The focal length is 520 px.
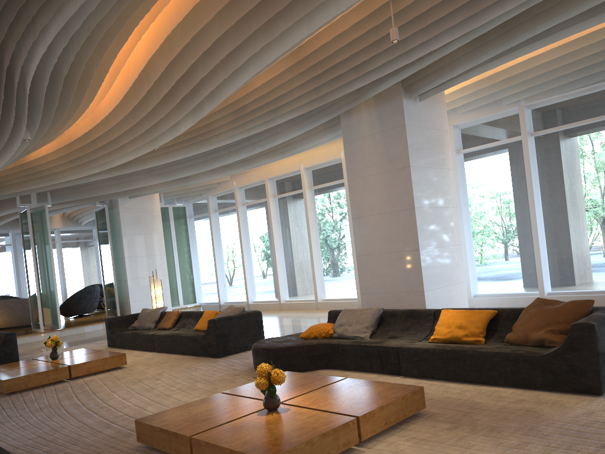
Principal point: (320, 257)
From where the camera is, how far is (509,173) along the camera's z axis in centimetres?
947

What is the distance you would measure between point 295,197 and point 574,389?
9980 millimetres

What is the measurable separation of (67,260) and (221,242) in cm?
866

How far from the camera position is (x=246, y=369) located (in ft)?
21.5

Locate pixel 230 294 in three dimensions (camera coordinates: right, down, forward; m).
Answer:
(-2.72, 1.12, 15.72)

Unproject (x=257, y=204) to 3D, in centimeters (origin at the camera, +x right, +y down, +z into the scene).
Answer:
(-173, -145, 1447)

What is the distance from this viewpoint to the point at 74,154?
10211 mm

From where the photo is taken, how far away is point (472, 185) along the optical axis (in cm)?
999

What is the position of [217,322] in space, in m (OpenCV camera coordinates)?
(-1.50, 0.94, 7.59)

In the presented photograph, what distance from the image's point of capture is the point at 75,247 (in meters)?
21.0

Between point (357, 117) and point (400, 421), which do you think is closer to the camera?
point (400, 421)

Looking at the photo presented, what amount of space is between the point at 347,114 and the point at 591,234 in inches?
175

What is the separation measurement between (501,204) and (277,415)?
7.21 meters

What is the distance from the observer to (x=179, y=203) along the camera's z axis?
53.6 ft

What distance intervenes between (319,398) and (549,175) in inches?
267

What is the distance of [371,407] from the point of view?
371cm

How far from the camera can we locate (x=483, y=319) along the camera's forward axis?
5185 mm

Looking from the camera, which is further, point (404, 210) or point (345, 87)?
point (404, 210)

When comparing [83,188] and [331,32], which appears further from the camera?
[83,188]

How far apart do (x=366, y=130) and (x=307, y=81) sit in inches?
53.3

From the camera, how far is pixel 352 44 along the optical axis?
6.43m

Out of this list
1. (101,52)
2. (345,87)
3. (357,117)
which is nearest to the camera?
(101,52)

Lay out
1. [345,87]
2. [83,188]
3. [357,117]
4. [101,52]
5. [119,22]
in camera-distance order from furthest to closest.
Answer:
[83,188] > [357,117] > [345,87] > [101,52] > [119,22]
